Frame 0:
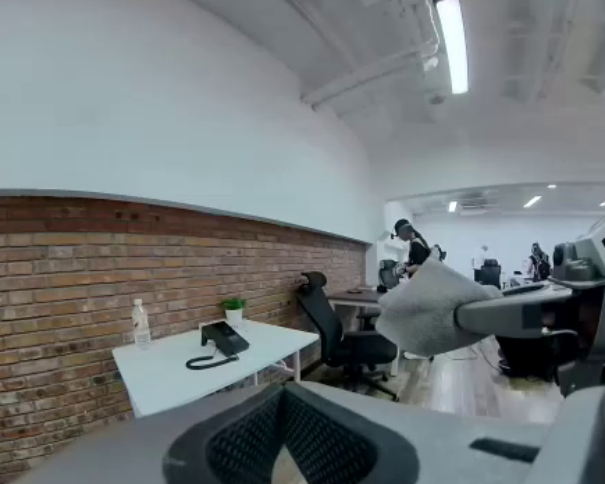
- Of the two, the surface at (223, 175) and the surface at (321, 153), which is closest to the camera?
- the surface at (223, 175)
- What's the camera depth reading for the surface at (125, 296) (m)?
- approx. 0.764 metres
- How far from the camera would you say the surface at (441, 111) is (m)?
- approx. 2.539 metres
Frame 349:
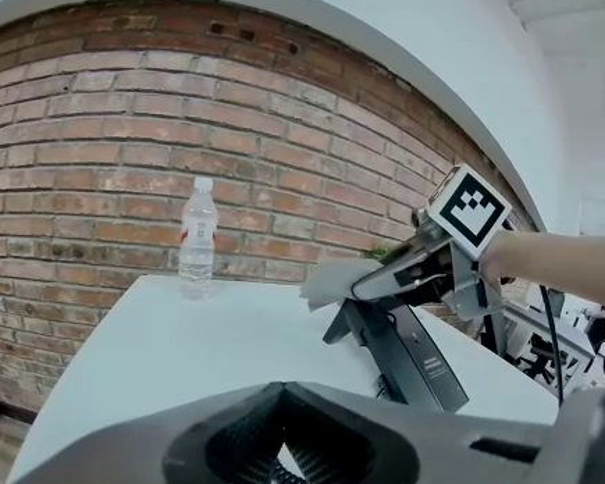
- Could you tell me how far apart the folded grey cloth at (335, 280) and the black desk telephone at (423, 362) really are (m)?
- approx. 0.158 metres
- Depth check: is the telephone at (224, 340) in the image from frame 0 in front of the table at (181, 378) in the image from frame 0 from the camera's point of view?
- no
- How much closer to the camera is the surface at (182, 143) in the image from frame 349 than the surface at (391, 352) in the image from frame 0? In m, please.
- 0.878 metres
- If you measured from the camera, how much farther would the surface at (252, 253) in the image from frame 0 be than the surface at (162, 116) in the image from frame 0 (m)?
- approx. 0.589 metres
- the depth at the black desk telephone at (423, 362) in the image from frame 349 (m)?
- approx. 0.224 metres
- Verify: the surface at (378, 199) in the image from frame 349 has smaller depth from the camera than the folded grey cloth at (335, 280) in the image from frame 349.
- no
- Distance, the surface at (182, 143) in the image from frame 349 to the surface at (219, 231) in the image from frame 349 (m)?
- approx. 0.221 metres
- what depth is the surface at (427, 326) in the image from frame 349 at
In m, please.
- approx. 0.480 metres
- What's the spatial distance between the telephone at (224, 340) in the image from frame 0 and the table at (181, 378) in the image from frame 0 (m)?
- approx. 0.257 metres
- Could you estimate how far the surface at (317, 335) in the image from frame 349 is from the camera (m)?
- approx. 0.345 metres
